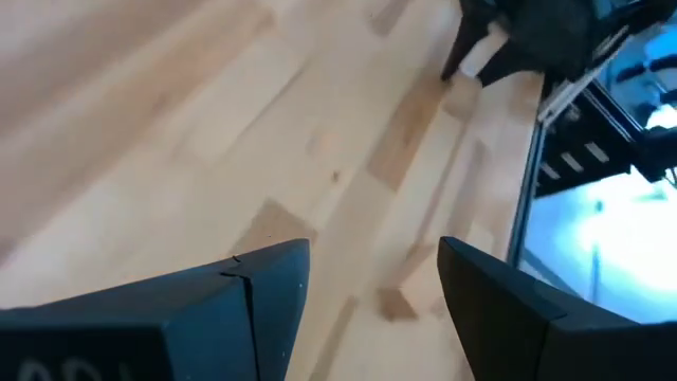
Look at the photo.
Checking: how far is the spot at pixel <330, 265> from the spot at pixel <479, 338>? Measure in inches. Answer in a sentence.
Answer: Taking depth into account, the spot at pixel <330, 265> and the spot at pixel <479, 338> are 7.2 inches apart.
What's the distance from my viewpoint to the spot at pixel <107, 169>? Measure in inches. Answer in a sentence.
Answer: Measured from the camera, the spot at pixel <107, 169> is 8.2 inches away.
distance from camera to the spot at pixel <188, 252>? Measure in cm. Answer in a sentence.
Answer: The camera is separated from the spot at pixel <188, 252> by 21.5 centimeters.
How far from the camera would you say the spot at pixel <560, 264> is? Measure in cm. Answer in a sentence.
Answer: In this image, the depth of the spot at pixel <560, 264> is roughly 184.4 centimeters.
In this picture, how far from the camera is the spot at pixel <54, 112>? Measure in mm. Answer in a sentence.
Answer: Relative to the camera, the spot at pixel <54, 112> sits at a depth of 203 millimeters.
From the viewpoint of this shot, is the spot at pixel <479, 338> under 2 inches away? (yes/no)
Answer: no
